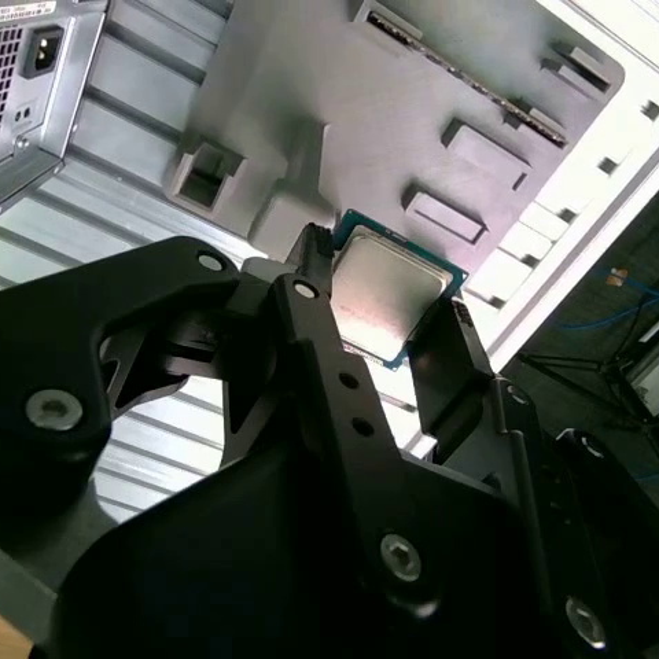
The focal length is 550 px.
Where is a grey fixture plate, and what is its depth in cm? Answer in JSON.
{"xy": [294, 62], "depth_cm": 31.3}
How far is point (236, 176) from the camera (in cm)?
32.3
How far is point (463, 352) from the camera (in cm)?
13.6
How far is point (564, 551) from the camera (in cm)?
7.8
